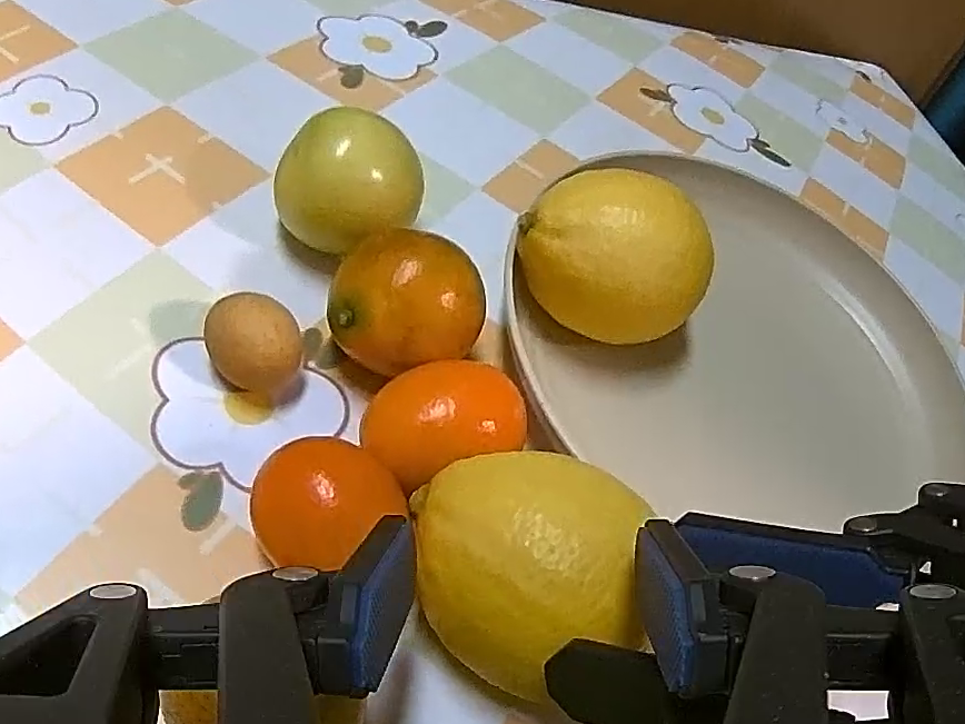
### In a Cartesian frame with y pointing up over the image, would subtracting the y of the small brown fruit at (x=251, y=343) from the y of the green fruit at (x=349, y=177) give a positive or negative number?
Positive

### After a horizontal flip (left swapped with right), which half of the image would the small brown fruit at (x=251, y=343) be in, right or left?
Right

